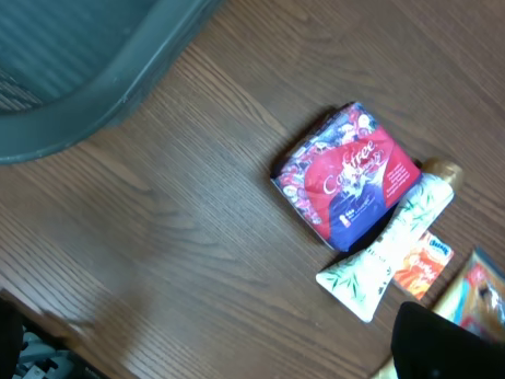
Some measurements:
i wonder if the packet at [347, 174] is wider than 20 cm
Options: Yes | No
No
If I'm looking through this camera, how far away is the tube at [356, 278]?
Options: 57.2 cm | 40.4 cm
40.4 cm
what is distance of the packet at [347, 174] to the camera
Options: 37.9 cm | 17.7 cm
37.9 cm
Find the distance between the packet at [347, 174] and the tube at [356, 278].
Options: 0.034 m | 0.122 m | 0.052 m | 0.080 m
0.122 m
